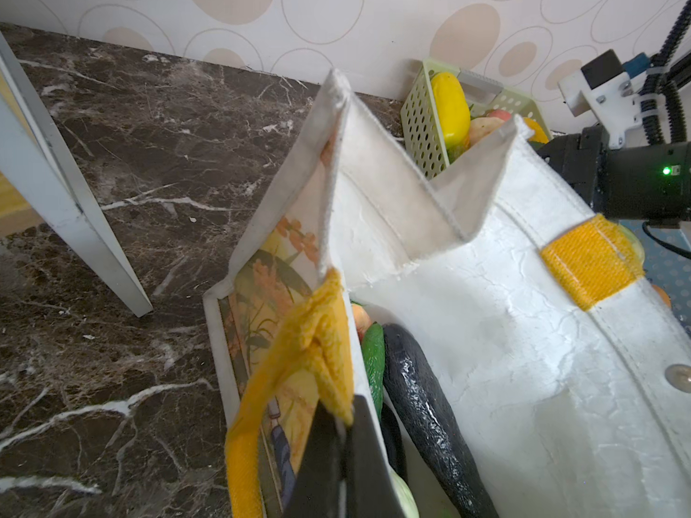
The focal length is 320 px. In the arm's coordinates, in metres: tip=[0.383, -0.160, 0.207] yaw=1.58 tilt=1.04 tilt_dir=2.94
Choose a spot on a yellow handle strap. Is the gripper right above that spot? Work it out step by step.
Yellow handle strap: at (311, 344)
Where the gripper would land: (255, 433)
Error right in the picture ≈ -0.015 m (measured parallel to the ground, though from here the point appears right of the landing spot)
Error up in the picture ≈ 0.014 m
Picture right, in the arm's axes = (cos(yaw), sin(yaw)) = (cos(1.58), sin(1.58)) = (-0.009, 1.000)
Picture up, in the arm's axes = (-sin(yaw), cos(yaw)) = (-1.000, -0.009)
Move = error right × picture right + error up × picture up = -0.015 × (-0.009, 1.000) + 0.014 × (-1.000, -0.009) = (-0.014, -0.015) m
Target = tip + move = (0.383, -0.160) + (-0.014, -0.015) = (0.369, -0.175) m
Distance to move = √((-0.014)² + (-0.015)²) = 0.021 m
Lined up (within 0.02 m)? 0.021 ≥ 0.02, so no
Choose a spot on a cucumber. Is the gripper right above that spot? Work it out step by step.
Cucumber: at (373, 340)
Where the gripper would land: (255, 433)
Error right in the picture ≈ 0.072 m
Error up in the picture ≈ 0.055 m
Picture right, in the arm's axes = (cos(yaw), sin(yaw)) = (cos(1.58), sin(1.58)) = (-0.009, 1.000)
Picture up, in the arm's axes = (-sin(yaw), cos(yaw)) = (-1.000, -0.009)
Move = error right × picture right + error up × picture up = 0.072 × (-0.009, 1.000) + 0.055 × (-1.000, -0.009) = (-0.056, 0.072) m
Target = tip + move = (0.383, -0.160) + (-0.056, 0.072) = (0.327, -0.088) m
Distance to move = √((-0.056)² + 0.072²) = 0.091 m
Lined up (within 0.02 m)? 0.091 ≥ 0.02, so no
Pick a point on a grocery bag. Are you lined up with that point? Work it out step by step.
Grocery bag: at (599, 422)
Where the gripper would land: (255, 433)
Error right in the picture ≈ 0.192 m
Error up in the picture ≈ 0.002 m
Picture right, in the arm's axes = (cos(yaw), sin(yaw)) = (cos(1.58), sin(1.58)) = (-0.009, 1.000)
Picture up, in the arm's axes = (-sin(yaw), cos(yaw)) = (-1.000, -0.009)
Move = error right × picture right + error up × picture up = 0.192 × (-0.009, 1.000) + 0.002 × (-1.000, -0.009) = (-0.004, 0.192) m
Target = tip + move = (0.383, -0.160) + (-0.004, 0.192) = (0.379, 0.032) m
Distance to move = √((-0.004)² + 0.192²) = 0.192 m
Lined up (within 0.02 m)? 0.192 ≥ 0.02, so no
